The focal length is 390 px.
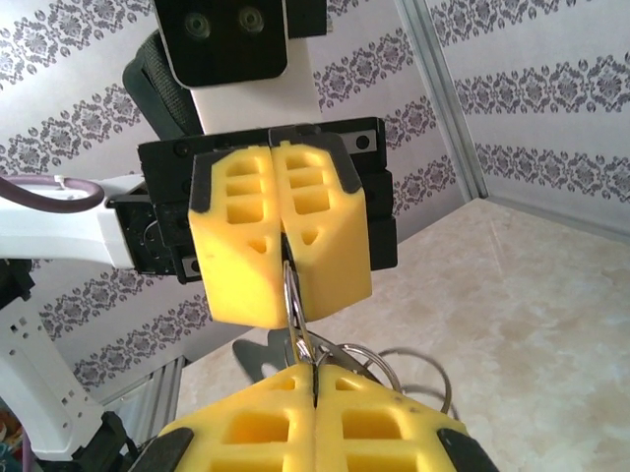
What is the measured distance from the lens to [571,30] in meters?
0.475

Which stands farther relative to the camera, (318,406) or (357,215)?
(357,215)

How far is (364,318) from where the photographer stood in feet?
2.112

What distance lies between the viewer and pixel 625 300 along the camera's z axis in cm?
44.2

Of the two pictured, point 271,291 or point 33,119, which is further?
point 33,119

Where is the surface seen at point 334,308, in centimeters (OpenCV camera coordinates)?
(0.5, 1.8, 10.2)

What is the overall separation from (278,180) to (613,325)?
0.470 m

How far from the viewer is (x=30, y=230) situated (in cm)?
28.5

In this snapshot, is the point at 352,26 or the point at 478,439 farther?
the point at 352,26

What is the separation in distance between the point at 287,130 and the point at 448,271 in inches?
22.00

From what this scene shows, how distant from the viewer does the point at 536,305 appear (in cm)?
49.7

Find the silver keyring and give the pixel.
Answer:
(293, 296)

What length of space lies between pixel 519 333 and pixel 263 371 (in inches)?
15.21

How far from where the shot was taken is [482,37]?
61.7cm

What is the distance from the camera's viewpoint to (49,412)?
0.411 meters

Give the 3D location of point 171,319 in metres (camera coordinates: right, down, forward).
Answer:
(-0.294, 0.162, 0.790)

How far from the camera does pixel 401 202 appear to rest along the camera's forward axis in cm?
83.6

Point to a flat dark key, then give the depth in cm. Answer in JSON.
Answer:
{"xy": [251, 357], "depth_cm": 68.4}

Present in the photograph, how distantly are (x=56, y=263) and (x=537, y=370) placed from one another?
0.785 m
